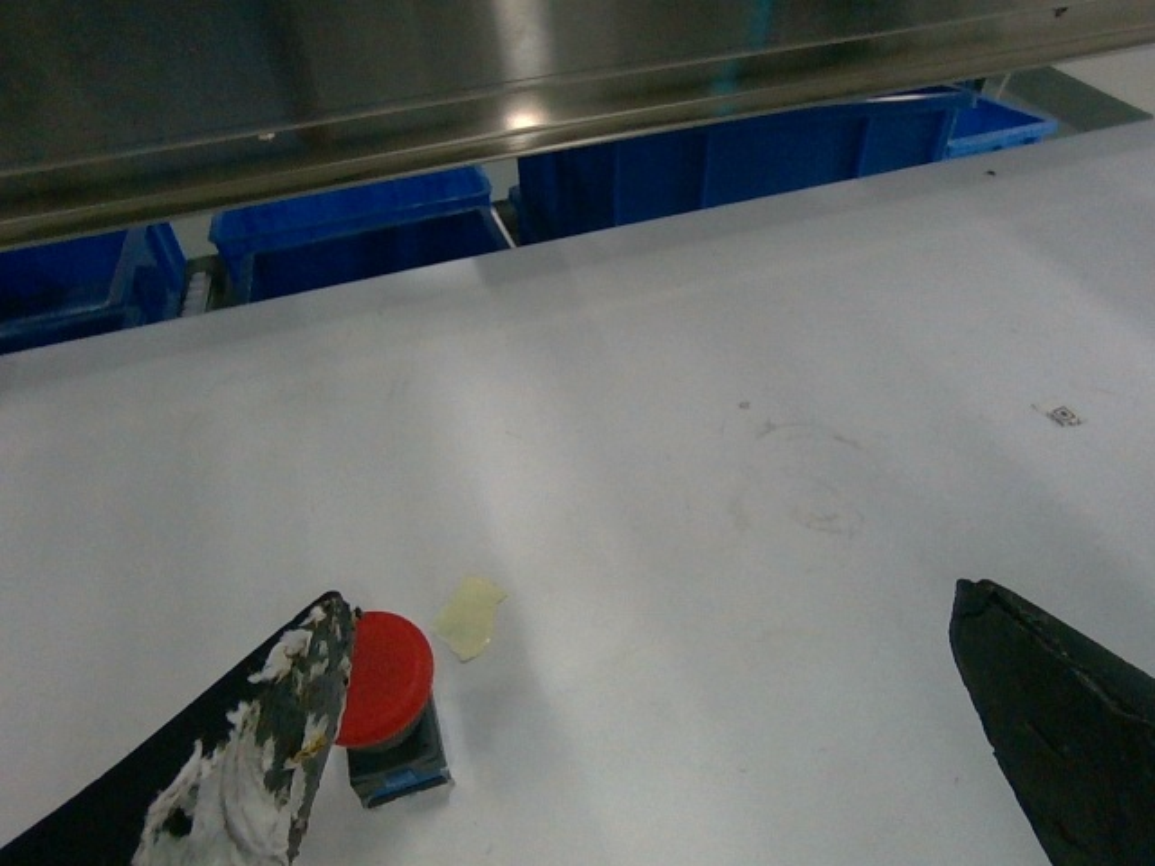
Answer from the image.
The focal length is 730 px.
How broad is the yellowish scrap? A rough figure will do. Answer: roughly 0.02 m
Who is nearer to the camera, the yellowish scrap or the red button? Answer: the red button
